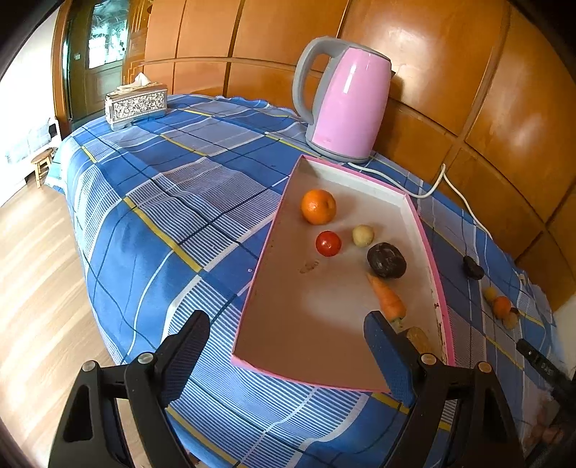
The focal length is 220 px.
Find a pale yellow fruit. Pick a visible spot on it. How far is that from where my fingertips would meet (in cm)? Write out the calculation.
Where the fingertips would meet: at (286, 308), depth ≈ 13.1 cm
Pale yellow fruit: at (363, 234), depth ≈ 23.2 cm
Forward = object depth - fingertip depth = 23.2 - 13.1 = 10.1 cm
Right of the fingertips ≈ 8.4 cm
Down from the fingertips ≈ -5.3 cm
Straight-line distance = √(forward² + right² + down²) = √(10.1² + 8.4² + (-5.3)²) = 14.2 cm
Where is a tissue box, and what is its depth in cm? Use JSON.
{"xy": [125, 106], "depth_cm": 34.4}
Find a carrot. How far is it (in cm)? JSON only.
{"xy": [392, 307], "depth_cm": 17.8}
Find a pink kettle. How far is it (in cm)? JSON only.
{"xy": [345, 119], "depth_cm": 34.2}
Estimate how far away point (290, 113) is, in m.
0.56
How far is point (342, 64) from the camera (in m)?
0.27
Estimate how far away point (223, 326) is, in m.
0.16
